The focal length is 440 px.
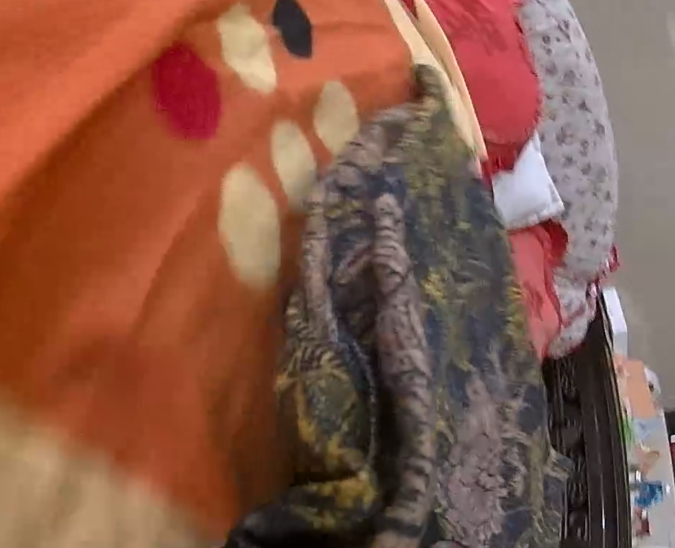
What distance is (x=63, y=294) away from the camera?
0.06 metres

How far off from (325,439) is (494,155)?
2.299ft

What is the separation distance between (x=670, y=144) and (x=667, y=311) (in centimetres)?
75.4

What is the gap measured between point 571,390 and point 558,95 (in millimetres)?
973

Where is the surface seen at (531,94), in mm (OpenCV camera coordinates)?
(319, -315, 647)

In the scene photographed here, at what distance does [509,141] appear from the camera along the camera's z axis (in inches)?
26.16

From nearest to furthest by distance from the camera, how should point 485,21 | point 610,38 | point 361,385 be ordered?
point 361,385, point 485,21, point 610,38

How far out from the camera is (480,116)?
629 mm

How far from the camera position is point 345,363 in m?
0.09

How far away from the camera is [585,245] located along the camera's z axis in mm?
1044

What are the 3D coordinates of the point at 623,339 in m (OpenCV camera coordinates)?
(1.074, 0.200, 1.385)

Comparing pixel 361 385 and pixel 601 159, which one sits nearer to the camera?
pixel 361 385

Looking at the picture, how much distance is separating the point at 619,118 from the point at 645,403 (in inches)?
46.46

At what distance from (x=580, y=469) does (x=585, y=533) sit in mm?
210

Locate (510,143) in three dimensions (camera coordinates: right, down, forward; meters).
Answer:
(0.282, -0.226, 0.669)

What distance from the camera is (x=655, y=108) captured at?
0.97 metres

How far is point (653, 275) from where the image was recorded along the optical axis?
133.9cm

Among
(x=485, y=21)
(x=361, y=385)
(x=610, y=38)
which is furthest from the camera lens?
(x=610, y=38)

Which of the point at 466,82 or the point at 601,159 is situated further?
the point at 601,159

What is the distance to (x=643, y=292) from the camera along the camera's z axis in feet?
4.60

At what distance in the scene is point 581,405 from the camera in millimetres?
1247

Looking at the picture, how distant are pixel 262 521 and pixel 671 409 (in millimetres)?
2599

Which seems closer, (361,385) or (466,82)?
(361,385)
